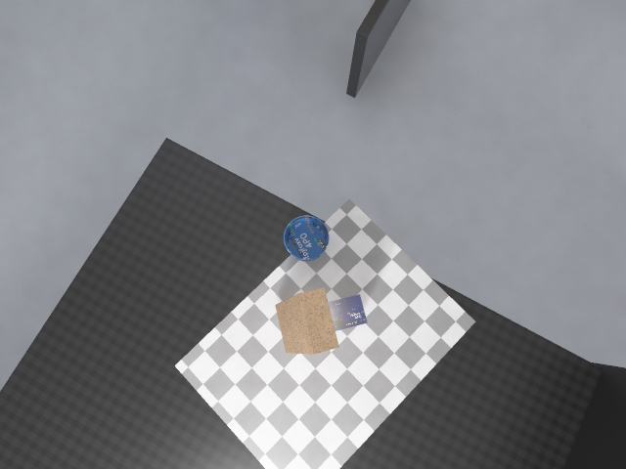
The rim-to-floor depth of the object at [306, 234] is 2.5 inches.
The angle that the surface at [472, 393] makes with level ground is 0°.
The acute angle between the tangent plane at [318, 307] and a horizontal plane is 16°.
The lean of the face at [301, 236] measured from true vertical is 90°.
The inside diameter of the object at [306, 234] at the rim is 3.8 inches.
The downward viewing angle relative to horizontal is 79°.
